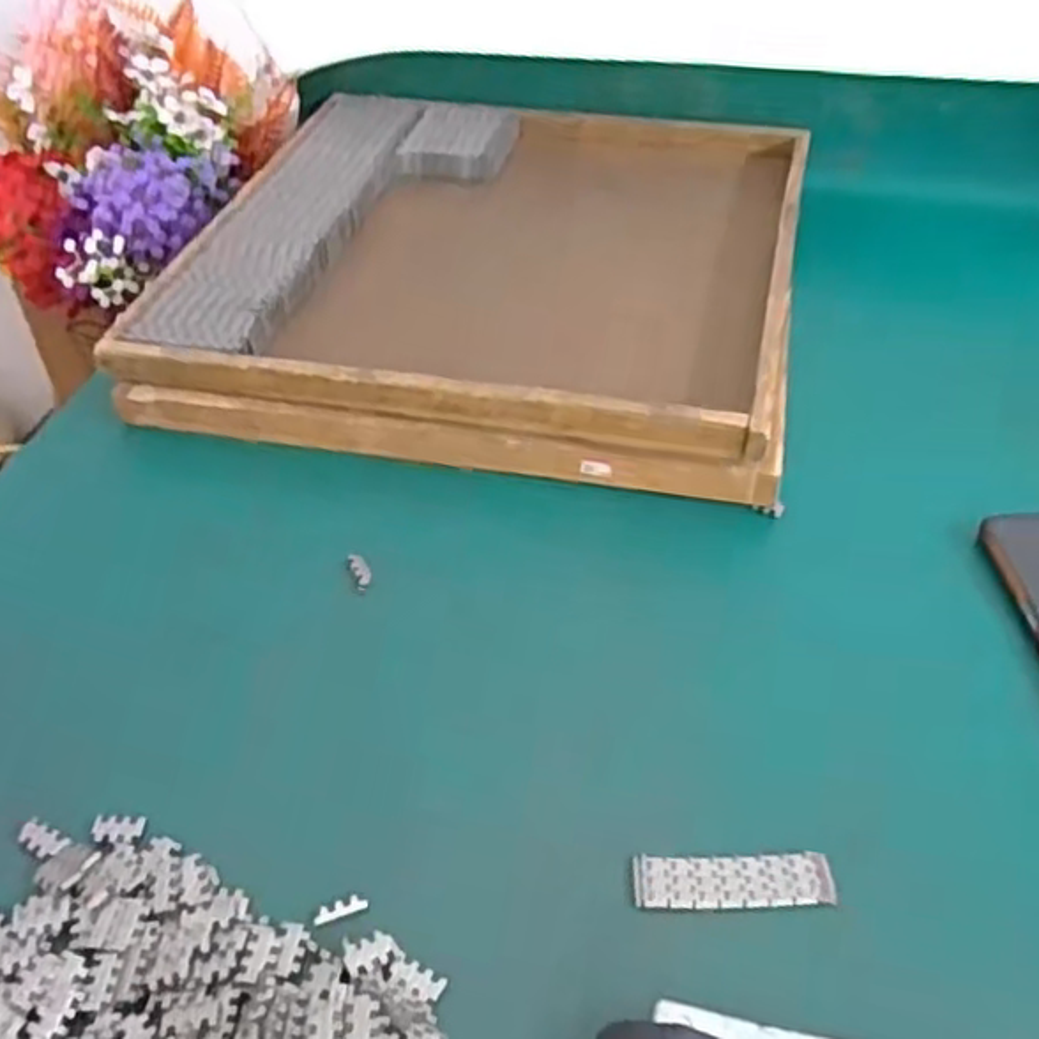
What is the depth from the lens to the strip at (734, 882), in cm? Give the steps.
Edge pixels: (632, 884), (834, 879)
Actual span across the line of sight ≈ 8.3 cm
Span in pixels = √((834 − 632)² + (884 − 879)²) = 202 px
Focal length ≈ 1060 px
Depth = focal length × actual span / span in pixels = 1060 × 8.3 / 202 = 43.6 cm
